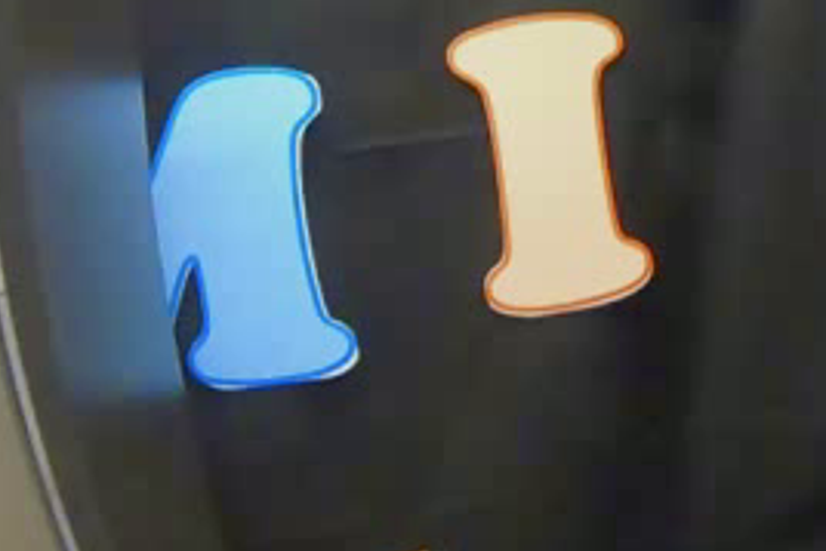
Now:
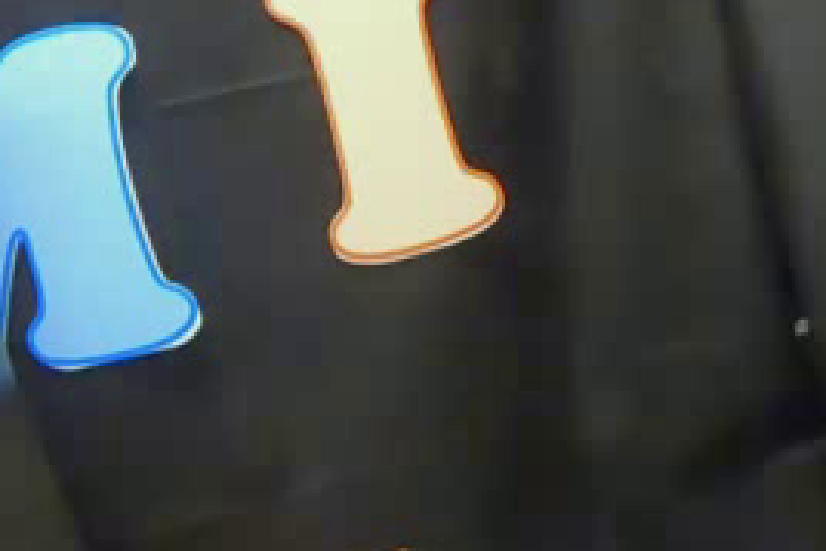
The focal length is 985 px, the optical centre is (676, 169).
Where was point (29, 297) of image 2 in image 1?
[195, 318]
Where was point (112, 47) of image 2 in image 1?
[299, 92]
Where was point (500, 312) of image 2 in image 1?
[632, 369]
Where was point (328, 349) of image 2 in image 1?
[469, 390]
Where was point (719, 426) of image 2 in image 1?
[815, 490]
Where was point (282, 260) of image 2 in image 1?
[436, 305]
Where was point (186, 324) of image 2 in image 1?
[342, 358]
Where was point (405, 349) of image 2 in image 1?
[540, 396]
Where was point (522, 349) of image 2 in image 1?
[646, 405]
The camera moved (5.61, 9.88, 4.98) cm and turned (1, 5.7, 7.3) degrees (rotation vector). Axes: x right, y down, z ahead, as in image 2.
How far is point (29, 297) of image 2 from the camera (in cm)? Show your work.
Match in image 1: (195, 318)
Lens distortion: too large to triangulate
Depth ≈ 65.1 cm
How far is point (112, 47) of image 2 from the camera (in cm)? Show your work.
Match in image 1: (299, 92)
Lens distortion: too large to triangulate
Depth ≈ 71.0 cm
